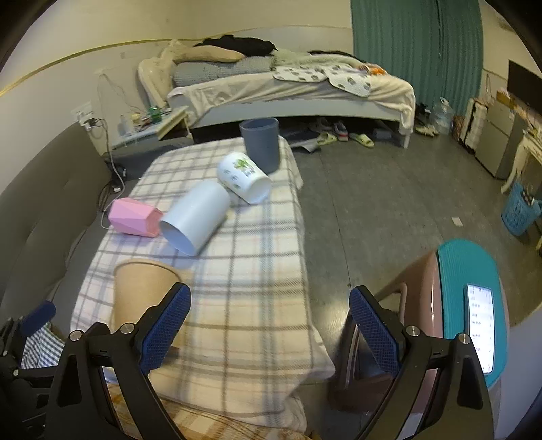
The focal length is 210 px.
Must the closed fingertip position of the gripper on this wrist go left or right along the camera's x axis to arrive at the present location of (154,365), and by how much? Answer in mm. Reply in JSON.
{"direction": "left", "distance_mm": 49}

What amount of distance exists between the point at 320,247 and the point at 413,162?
115.2 centimetres

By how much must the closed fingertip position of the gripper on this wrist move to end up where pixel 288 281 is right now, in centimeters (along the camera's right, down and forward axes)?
(2.0, 2.9, 12.0)

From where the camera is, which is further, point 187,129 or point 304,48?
point 304,48

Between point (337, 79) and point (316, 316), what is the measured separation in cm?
146.3

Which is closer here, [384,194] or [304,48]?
[384,194]

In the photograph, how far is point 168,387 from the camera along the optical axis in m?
0.160

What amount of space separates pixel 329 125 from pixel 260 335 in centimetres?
179.4

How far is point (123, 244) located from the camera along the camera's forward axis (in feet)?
1.051

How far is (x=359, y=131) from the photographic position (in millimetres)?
1624

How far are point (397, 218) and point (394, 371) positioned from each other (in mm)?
1095

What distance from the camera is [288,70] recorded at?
4.200 ft

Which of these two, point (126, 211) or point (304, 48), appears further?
point (304, 48)

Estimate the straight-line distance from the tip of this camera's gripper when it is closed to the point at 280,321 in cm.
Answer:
10.9

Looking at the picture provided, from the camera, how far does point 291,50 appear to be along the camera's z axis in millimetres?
2001

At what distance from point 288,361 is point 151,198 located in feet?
1.368

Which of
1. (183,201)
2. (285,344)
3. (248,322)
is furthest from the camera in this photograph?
(183,201)

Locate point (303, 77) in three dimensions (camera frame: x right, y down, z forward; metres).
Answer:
(0.226, -1.060, 1.185)

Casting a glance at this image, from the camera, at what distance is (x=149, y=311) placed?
78 millimetres

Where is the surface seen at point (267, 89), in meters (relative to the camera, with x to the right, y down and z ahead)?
(-0.022, -0.981, 1.256)

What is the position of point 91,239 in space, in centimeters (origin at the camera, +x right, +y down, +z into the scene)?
(-74.6, 4.9, 63.1)

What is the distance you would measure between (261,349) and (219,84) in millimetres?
1623

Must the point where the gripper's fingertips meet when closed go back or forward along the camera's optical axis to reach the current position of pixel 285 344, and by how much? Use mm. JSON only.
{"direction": "forward", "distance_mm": 66}

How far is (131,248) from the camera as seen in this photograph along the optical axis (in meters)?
0.312

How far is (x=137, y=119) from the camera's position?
1086mm

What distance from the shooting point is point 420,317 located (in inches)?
9.76

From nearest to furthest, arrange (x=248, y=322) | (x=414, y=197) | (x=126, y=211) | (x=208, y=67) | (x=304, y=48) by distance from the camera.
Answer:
(x=248, y=322), (x=126, y=211), (x=414, y=197), (x=208, y=67), (x=304, y=48)
